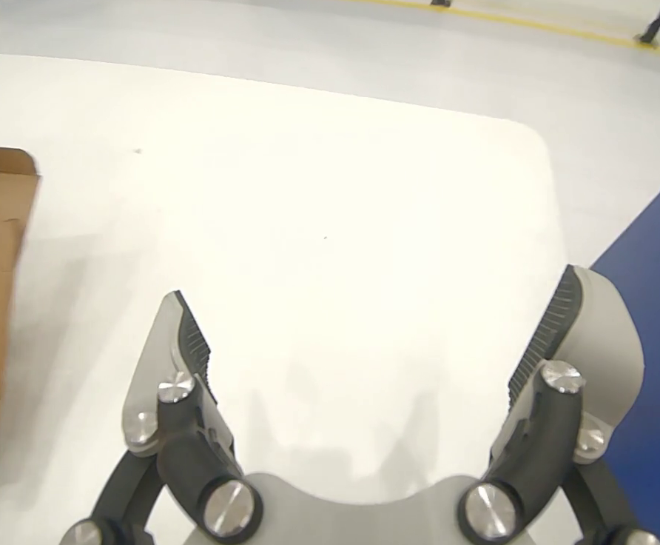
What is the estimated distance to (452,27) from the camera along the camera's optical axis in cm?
223.7

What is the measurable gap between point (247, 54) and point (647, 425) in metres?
2.38

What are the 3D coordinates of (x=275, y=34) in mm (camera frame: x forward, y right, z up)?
(2194, -325, 1501)

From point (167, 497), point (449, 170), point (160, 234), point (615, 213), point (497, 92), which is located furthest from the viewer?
point (497, 92)

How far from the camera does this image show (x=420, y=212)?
0.36 meters

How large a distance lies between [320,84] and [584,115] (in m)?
1.36

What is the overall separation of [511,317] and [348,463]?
176mm

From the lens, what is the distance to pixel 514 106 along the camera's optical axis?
1.70m

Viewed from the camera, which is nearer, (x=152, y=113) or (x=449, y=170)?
(x=449, y=170)

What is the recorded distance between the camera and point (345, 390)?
0.26 meters

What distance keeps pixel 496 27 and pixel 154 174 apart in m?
2.78

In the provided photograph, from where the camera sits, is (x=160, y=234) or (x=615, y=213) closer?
(x=160, y=234)

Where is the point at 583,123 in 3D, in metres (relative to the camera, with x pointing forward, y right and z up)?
(1.634, 1.274, 0.747)

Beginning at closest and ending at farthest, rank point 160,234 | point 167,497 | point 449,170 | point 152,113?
1. point 167,497
2. point 160,234
3. point 449,170
4. point 152,113

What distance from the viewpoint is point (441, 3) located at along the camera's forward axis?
8.017 feet

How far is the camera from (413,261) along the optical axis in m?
0.32

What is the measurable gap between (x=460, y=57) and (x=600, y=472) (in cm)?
244.9

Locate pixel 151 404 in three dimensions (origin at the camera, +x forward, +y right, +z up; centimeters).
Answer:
(8.5, -4.2, -3.1)

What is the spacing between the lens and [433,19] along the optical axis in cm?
229.9

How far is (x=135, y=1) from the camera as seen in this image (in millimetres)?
2595

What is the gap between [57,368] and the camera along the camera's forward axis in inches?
10.63

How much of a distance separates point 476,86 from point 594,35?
1331 mm
